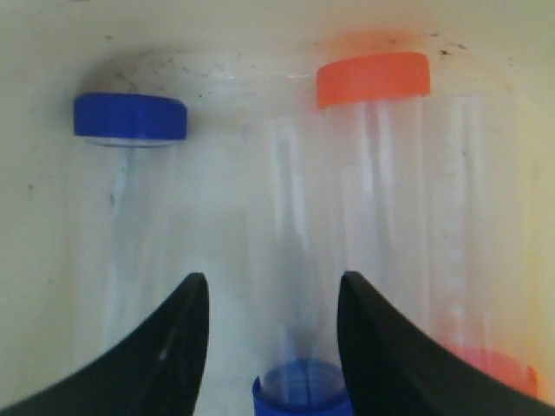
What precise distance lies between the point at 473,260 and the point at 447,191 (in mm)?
25

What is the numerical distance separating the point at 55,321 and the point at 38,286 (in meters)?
0.014

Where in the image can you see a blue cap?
(303, 391)

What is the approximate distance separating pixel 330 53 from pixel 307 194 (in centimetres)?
4.7

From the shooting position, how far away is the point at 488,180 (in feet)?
0.476

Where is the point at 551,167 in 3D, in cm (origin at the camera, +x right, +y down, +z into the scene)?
(9.2, -0.8, 14.4)

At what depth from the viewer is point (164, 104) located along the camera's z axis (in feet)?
0.418

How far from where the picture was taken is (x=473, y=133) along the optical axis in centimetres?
14.4

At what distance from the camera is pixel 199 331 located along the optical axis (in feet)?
0.340

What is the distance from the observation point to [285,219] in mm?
148

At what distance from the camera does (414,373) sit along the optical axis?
0.071 m

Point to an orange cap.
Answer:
(373, 78)

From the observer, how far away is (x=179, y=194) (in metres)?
0.148

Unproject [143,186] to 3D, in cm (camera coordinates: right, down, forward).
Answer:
(-4.6, -0.1, 14.8)

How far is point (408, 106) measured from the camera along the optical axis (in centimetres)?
14.4

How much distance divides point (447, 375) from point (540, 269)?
98 millimetres
